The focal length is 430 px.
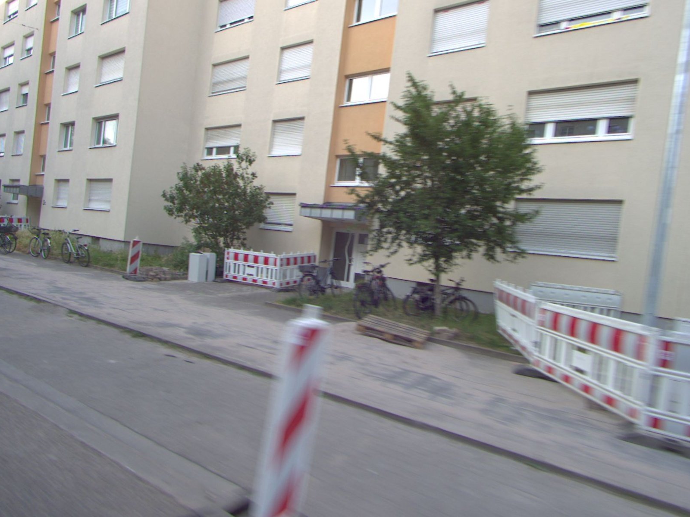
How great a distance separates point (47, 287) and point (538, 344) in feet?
32.8

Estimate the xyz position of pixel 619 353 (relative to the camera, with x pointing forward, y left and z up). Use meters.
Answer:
(4.67, -3.03, -1.01)

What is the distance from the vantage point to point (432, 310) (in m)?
9.55

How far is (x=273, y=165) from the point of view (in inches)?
656

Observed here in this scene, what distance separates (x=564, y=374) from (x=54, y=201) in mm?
24750

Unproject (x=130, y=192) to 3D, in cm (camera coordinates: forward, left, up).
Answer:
(1784, 897, 266)

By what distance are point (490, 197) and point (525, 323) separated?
2382mm

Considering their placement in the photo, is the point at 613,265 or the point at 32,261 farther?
the point at 32,261

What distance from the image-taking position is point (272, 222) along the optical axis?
16738 millimetres

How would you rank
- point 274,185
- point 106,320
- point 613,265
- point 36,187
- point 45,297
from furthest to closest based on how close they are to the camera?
point 36,187 > point 274,185 > point 613,265 > point 45,297 > point 106,320

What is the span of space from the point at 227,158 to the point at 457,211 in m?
12.7

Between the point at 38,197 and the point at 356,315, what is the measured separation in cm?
2351

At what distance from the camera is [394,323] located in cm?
803

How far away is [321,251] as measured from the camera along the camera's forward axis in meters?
15.2

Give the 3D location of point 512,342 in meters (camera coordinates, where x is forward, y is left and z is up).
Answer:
(7.86, -3.10, -1.50)

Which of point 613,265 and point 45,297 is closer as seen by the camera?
point 45,297

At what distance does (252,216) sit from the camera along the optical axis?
14.9 meters

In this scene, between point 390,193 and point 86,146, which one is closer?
point 390,193

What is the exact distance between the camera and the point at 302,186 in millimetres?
15727

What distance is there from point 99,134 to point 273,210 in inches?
407

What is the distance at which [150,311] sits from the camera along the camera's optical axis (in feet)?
26.2

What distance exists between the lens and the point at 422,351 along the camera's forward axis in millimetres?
7105

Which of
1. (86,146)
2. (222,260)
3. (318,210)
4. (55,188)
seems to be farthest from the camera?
(55,188)
